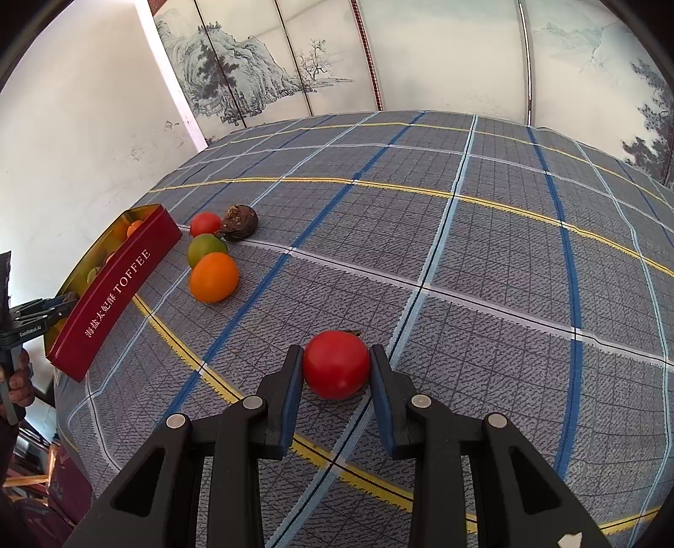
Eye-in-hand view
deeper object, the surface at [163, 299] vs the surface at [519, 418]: The surface at [163, 299].
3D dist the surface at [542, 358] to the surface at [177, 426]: 16.2 centimeters.
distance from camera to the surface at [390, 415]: 7.1 centimeters.
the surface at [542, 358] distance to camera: 10.0 centimeters.
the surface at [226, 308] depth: 17.7 centimeters.
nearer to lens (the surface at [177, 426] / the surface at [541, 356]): The surface at [177, 426].
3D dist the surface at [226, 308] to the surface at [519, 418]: 19.4 centimeters.
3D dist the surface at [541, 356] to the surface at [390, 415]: 9.7 centimeters.
